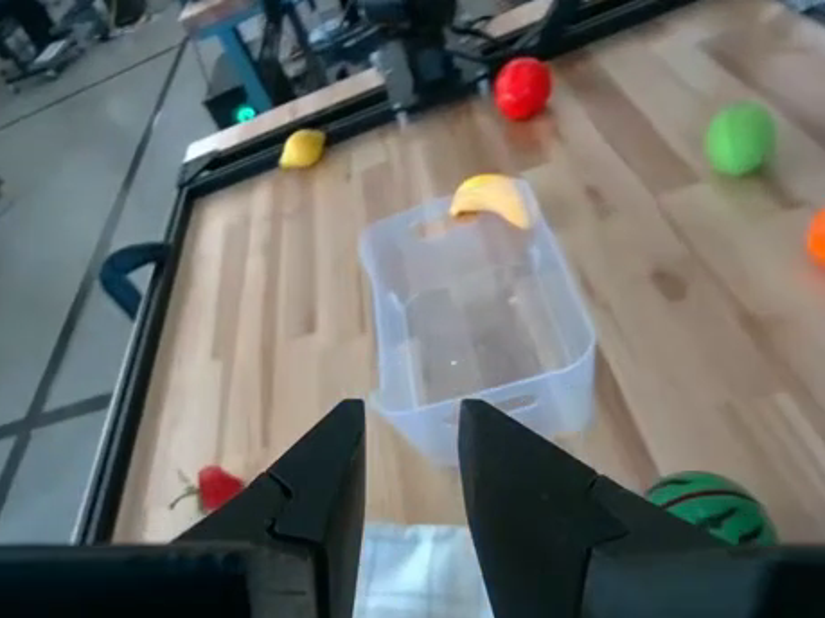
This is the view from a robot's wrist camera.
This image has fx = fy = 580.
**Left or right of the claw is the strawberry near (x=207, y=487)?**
Left

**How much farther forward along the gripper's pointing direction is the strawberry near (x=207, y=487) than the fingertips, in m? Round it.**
Approx. 0.29 metres

